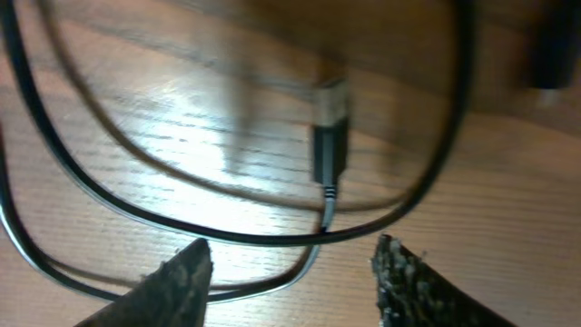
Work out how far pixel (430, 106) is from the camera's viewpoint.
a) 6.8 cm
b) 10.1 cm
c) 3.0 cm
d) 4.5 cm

b) 10.1 cm

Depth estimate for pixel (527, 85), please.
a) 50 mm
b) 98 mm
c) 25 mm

b) 98 mm

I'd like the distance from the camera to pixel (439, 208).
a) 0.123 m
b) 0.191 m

a) 0.123 m

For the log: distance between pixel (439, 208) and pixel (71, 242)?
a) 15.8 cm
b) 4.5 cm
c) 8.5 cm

a) 15.8 cm

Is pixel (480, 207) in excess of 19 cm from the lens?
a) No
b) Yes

a) No

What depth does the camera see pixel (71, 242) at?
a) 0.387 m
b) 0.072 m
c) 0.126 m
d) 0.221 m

c) 0.126 m

